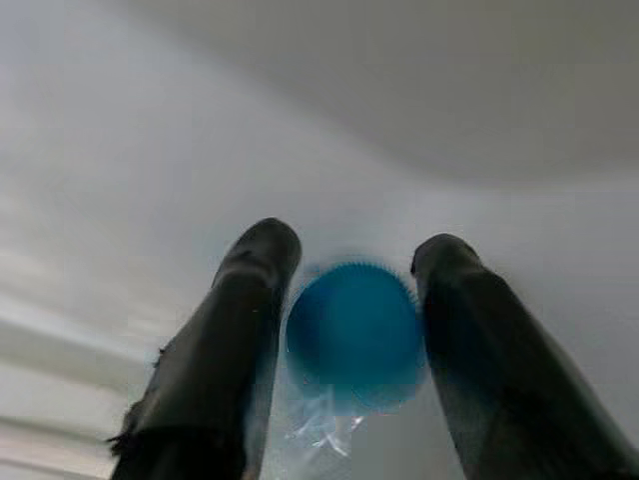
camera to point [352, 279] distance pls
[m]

0.091

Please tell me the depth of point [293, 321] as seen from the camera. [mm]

89

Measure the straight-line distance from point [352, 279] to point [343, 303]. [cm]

0.7

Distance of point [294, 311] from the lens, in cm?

9.0

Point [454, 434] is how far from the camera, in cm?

7.8

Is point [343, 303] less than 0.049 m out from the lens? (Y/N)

N

